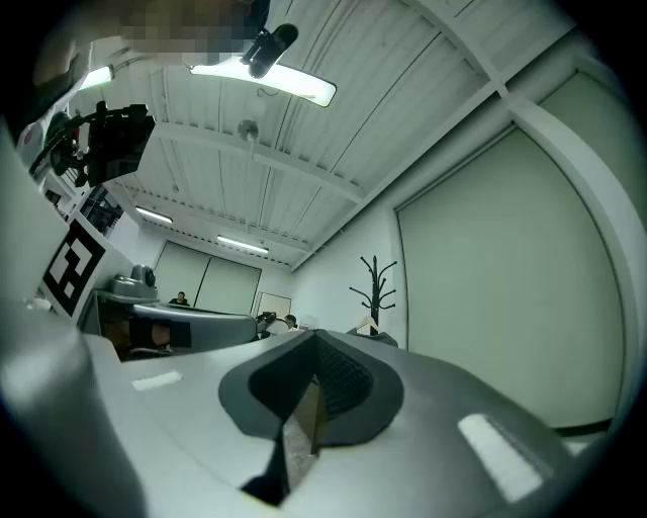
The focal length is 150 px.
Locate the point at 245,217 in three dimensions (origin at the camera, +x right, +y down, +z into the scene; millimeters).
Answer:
(-1604, -802, 2892)

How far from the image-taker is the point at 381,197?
1858 mm

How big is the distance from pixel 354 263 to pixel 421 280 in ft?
3.221

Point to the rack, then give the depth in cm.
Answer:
[376,288], 108.6 cm

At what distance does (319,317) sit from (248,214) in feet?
7.970

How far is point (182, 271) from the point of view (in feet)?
12.503

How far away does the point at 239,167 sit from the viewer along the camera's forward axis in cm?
182.4

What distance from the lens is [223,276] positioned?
4385 millimetres

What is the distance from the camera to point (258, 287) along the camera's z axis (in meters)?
4.698

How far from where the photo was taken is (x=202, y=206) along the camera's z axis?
2680mm

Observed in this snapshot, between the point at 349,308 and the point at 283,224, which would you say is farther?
the point at 283,224

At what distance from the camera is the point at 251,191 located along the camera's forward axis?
225.7 centimetres

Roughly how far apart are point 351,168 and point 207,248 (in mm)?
4966

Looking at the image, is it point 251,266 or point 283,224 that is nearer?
point 283,224

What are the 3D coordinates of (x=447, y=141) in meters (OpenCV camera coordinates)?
(1.185, -1.097, 1.004)

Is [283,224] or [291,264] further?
[291,264]

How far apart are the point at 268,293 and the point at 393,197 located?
435.4 centimetres

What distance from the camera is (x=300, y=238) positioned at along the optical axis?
3472 mm
